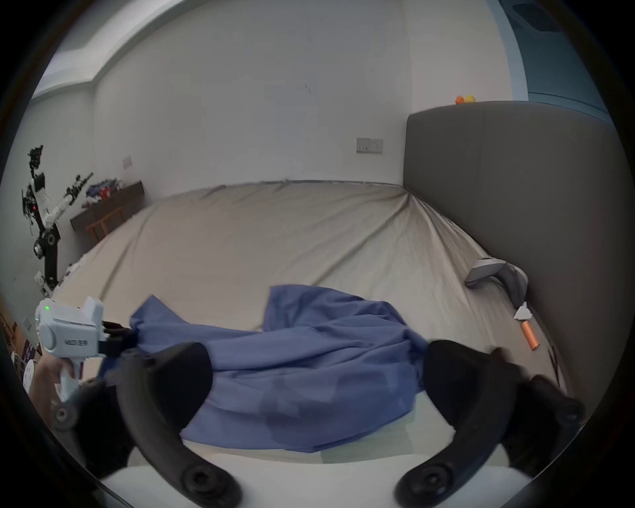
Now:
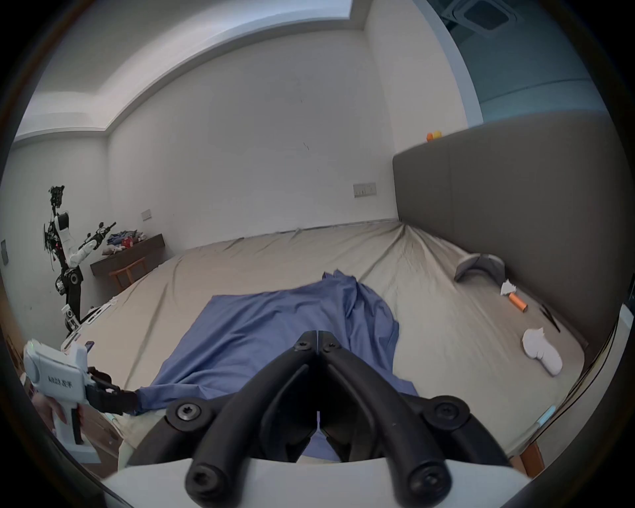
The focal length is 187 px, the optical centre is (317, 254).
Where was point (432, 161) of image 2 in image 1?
[458, 128]
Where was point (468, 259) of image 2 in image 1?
[488, 265]
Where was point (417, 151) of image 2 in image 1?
[441, 113]
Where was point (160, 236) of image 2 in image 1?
[139, 184]
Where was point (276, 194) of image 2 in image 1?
[266, 138]
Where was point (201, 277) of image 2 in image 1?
[166, 233]
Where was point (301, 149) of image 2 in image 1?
[301, 90]
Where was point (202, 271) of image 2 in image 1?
[170, 224]
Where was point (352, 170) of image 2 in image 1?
[358, 122]
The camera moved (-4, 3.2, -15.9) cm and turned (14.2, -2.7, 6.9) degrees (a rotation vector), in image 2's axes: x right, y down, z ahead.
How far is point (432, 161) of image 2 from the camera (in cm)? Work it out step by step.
Match in image 1: (458, 128)
Lens distortion: too large to triangulate
Estimated depth ~ 71.7 cm
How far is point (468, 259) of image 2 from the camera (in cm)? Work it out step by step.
Match in image 1: (488, 265)
Lens distortion: too large to triangulate
Estimated depth ~ 42.5 cm
